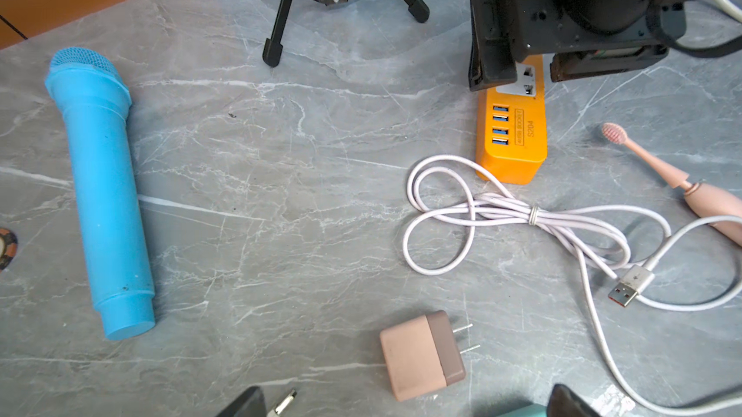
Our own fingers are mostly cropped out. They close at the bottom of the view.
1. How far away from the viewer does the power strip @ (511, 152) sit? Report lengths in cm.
22.6 cm.
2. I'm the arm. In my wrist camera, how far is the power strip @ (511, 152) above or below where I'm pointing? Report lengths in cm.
Up 3.9 cm.
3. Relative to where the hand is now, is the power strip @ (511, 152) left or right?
Right.
